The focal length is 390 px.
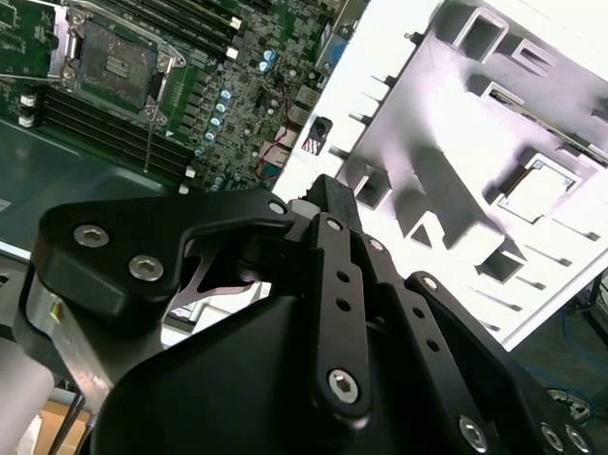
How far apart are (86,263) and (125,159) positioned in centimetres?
33.2

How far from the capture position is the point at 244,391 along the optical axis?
0.207ft

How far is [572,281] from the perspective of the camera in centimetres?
45.2

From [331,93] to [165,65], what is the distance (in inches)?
7.80

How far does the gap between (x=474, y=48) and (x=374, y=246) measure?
0.25 m

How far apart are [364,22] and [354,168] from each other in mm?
215

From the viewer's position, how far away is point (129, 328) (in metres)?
0.07

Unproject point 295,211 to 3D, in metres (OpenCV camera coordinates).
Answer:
(-0.003, -0.006, 0.131)

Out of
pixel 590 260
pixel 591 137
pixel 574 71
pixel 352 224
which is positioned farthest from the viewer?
pixel 590 260

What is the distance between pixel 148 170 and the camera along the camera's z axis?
37.0cm

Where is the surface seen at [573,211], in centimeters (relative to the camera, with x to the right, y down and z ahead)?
(28.3, -1.7, 40.1)

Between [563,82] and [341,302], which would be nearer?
[341,302]

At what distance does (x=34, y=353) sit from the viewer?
0.08 meters

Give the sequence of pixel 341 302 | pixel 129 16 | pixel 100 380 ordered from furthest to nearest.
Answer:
pixel 129 16, pixel 341 302, pixel 100 380

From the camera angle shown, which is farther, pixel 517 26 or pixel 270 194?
pixel 517 26

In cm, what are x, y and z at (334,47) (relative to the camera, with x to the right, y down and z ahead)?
(1.7, -9.7, 20.6)

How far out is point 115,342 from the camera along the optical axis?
0.07 m

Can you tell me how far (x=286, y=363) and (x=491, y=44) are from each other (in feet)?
0.99

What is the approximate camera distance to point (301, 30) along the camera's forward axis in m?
0.30

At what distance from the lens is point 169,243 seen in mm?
82

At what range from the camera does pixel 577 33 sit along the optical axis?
1.023 feet

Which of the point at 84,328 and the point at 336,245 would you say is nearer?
the point at 84,328

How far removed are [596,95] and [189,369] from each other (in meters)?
0.41
